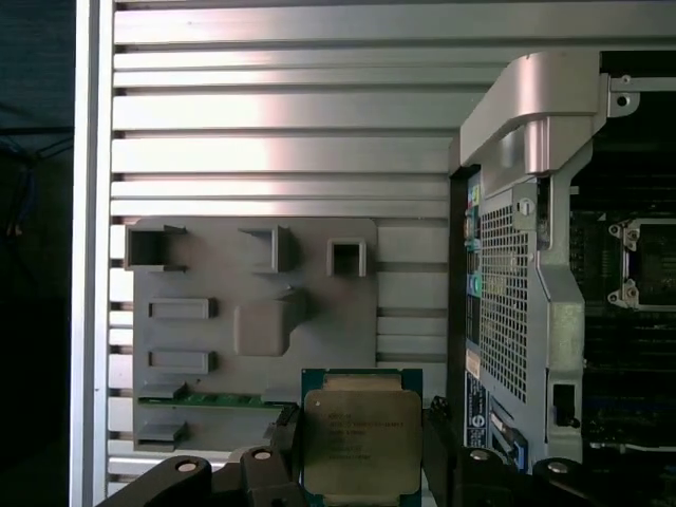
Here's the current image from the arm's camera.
What distance separates point (557, 271) from the camera in mm? Roughly is fine. Approx. 207 mm
What's the depth to the grey fixture at (255, 306) in mm? Roughly is fine. Approx. 230 mm
At what distance from the camera does the black cpu socket at (646, 265) appear in mm? Roughly is fine. Approx. 336 mm
which is deeper point (365, 86) or point (545, 82) Point (365, 86)
Roughly how far is the grey fixture at (255, 306) from point (203, 146) in the actual scene in mm? Roughly is fine. Approx. 212 mm
How far does the camera sit from point (426, 336) in mm? Roughly is fine. Approx. 368 mm
Give the depth of point (463, 278) relative to the camera. (Unit: mm) Roughly is fine. Approx. 348 mm
depth from camera for the green memory stick at (212, 397)
(Unit: mm) Roughly is fine. Approx. 360 mm
